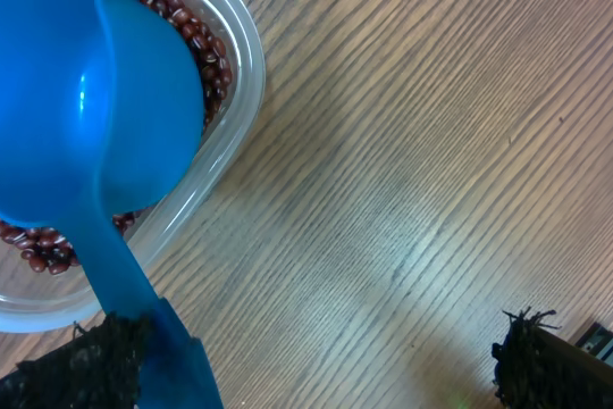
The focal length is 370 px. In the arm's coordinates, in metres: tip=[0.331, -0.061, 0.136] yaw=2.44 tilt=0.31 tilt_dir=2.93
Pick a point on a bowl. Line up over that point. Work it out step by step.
Bowl: pixel (21, 300)
Where the gripper would land: (266, 196)
Error right in the picture ≈ -0.106 m
Error up in the picture ≈ -0.019 m
Picture right, in the arm's axes = (cos(yaw), sin(yaw)) = (cos(2.44), sin(2.44)) = (-0.764, 0.645)
Picture up, in the arm's axes = (-sin(yaw), cos(yaw)) = (-0.645, -0.764)
Move = error right × picture right + error up × picture up = -0.106 × (-0.764, 0.645) + (-0.019) × (-0.645, -0.764) = (0.093, -0.054) m
New position = tip + move = (0.331, -0.061) + (0.093, -0.054) = (0.424, -0.115) m
Length of the move = √(0.093² + (-0.054)²) = 0.108 m
Already lined up (within 0.02 m)? 0.108 ≥ 0.02, so no
